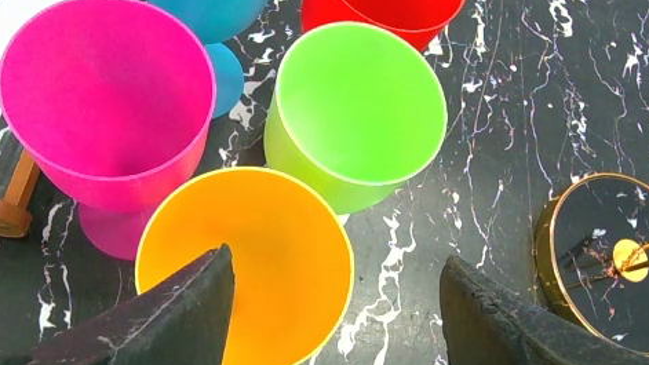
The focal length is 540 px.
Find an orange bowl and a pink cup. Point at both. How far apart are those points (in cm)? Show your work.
Orange bowl: at (287, 241), depth: about 25.5 cm
Pink cup: at (106, 83), depth: about 26.7 cm
Difference across the image: about 12.0 cm
Depth difference = 26.7 - 25.5 = 1.2 cm
Total distance = sqrt(difference across the image^2 + depth difference^2) = sqrt(12.0^2 + 1.2^2) = 12.1 cm
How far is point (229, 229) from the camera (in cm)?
25.9
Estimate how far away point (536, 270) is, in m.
0.437
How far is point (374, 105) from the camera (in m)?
0.293
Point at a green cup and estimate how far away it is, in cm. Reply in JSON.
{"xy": [357, 119], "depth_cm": 30.4}
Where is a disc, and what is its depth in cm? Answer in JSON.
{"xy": [605, 215], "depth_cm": 45.1}
